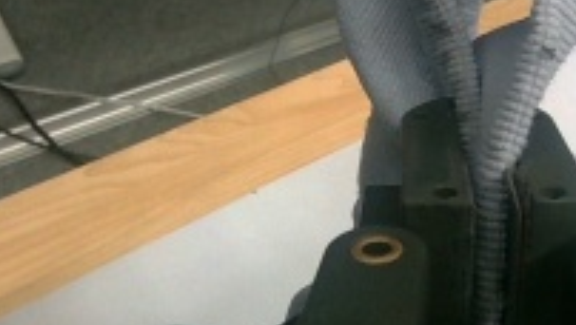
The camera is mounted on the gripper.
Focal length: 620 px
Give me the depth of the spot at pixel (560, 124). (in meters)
0.485 meters
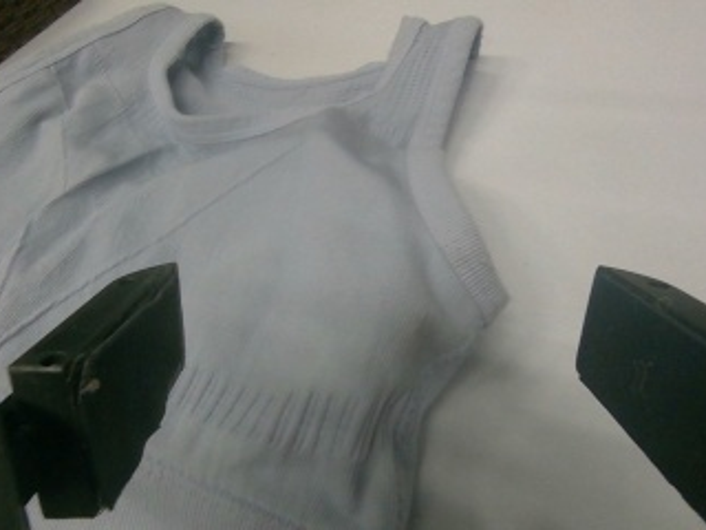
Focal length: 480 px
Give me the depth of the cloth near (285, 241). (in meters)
0.207 meters
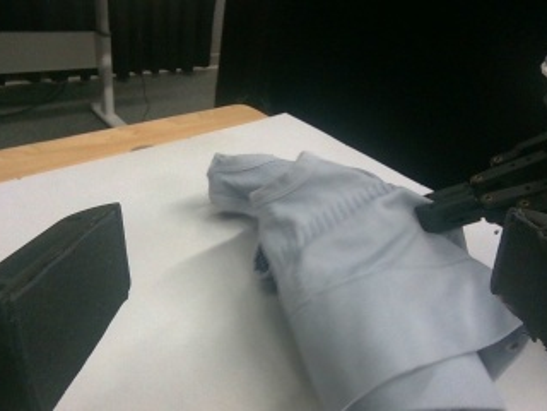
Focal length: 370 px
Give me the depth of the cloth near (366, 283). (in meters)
0.222 meters
